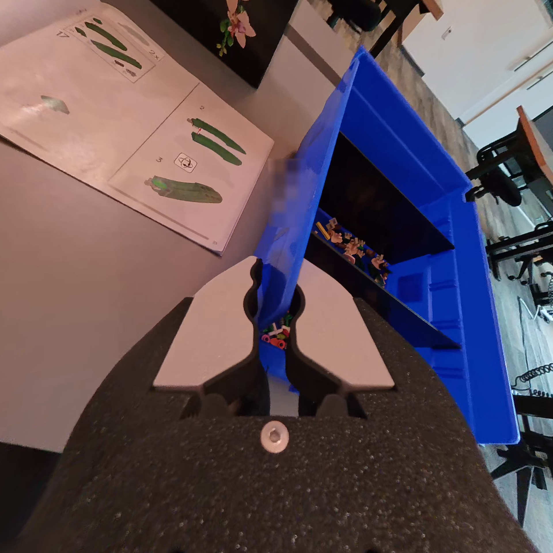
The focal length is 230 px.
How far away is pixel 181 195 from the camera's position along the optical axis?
7.80 inches

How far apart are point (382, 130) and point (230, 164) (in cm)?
18.0

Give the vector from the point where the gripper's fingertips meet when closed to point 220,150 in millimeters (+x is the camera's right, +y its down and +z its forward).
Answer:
(-55, -118, 92)

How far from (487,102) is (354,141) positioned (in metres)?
5.13

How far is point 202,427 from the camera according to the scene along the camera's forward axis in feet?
0.17

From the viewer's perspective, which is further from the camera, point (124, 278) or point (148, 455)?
point (124, 278)

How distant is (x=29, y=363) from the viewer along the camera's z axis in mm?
124

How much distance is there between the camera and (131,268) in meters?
0.16

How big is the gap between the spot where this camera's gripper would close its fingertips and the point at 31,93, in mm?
206

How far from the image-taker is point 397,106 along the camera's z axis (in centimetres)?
24.5

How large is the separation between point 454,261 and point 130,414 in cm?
30.9

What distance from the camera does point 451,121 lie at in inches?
144.82

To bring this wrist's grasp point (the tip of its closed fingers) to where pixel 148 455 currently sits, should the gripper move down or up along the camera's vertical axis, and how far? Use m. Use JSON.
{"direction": "down", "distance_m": 0.046}

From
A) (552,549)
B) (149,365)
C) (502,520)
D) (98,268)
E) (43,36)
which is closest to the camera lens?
(502,520)

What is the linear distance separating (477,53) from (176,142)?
5.00 metres

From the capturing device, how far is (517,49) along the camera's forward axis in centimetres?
302.4

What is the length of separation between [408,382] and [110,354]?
16.0 cm

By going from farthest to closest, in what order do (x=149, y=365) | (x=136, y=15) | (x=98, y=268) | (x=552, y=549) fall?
(x=552, y=549), (x=136, y=15), (x=98, y=268), (x=149, y=365)

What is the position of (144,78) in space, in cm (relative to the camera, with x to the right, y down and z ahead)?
(-12.2, -18.2, 21.3)

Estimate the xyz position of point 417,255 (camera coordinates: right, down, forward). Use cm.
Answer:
(17.7, -2.6, 29.1)

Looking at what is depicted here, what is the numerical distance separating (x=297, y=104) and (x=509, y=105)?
5.19 metres

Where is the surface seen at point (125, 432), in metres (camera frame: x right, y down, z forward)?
(-0.035, 0.036, 0.053)

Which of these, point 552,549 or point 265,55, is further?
point 552,549

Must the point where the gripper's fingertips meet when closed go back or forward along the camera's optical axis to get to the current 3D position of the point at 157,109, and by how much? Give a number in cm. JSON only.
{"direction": "forward", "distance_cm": 6.8}

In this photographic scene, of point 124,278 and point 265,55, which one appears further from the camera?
point 265,55

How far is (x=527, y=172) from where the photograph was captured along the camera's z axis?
1658 millimetres

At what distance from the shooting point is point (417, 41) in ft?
10.66
